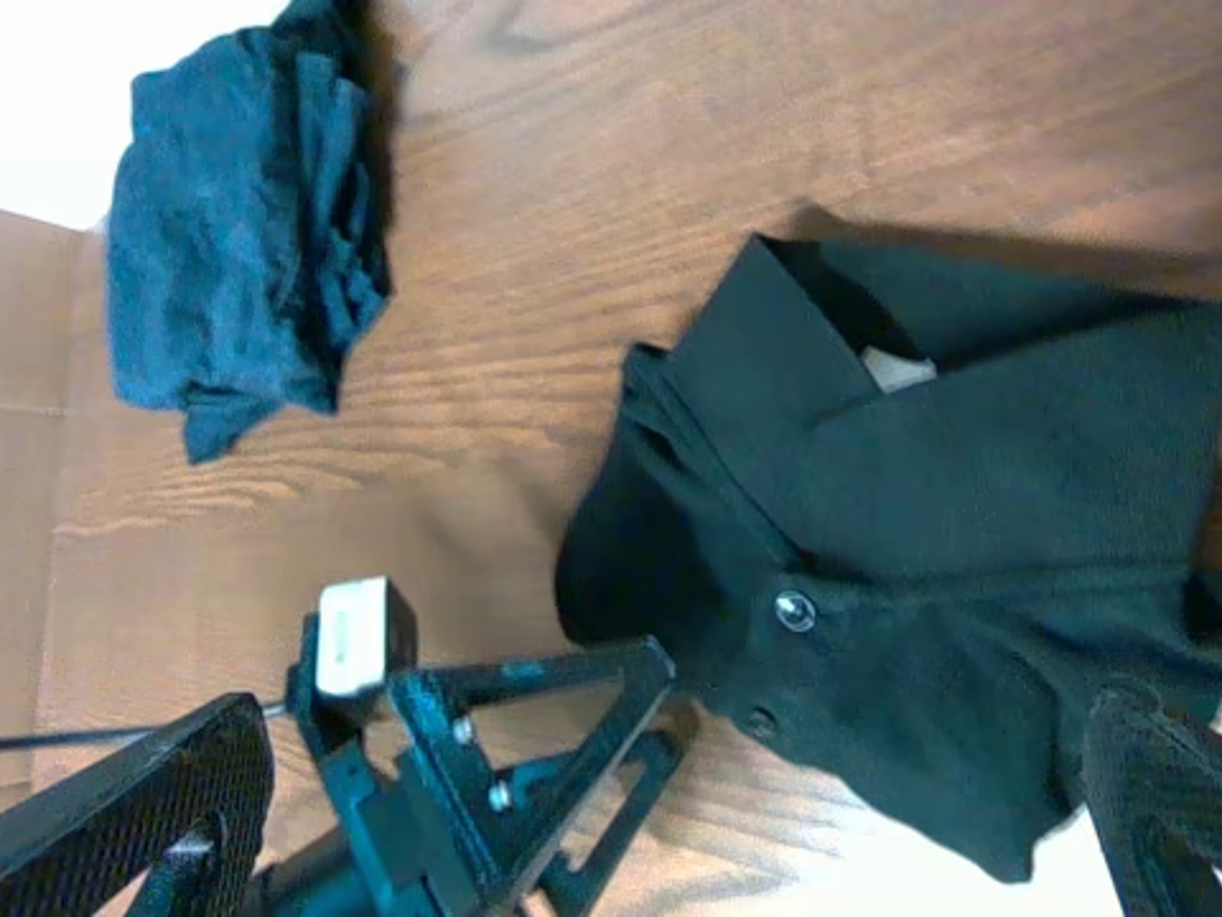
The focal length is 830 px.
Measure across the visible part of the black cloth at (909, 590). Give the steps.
True span: about 17.3 cm
Endpoints: (871, 804), (968, 263)
Span in the image = sqrt((968 - 871)^2 + (804 - 263)^2) = 550 px
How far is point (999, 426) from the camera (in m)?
0.220
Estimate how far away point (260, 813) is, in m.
0.095
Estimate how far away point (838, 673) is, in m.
0.252
